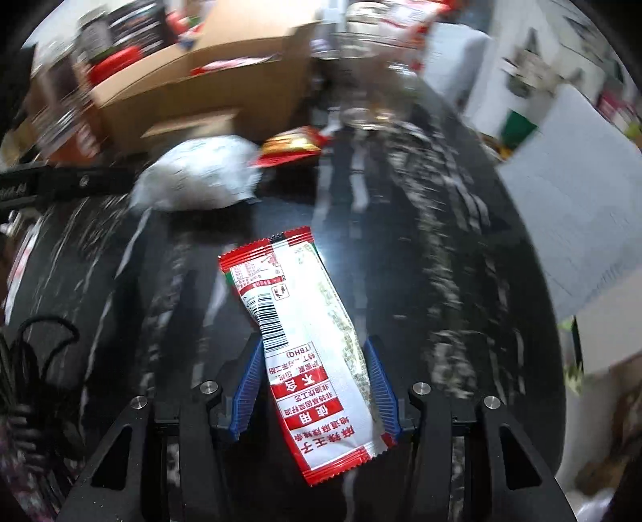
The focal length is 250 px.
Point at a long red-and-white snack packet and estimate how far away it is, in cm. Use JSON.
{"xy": [317, 374], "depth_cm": 10.7}
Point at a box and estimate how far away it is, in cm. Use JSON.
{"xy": [155, 91], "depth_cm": 15.7}
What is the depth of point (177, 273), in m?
0.151
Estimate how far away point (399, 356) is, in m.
0.128
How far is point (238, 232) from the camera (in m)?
0.168
